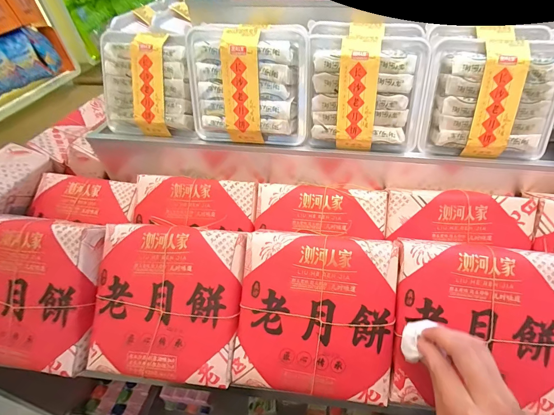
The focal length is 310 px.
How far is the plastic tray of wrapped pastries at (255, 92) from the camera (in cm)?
43.9
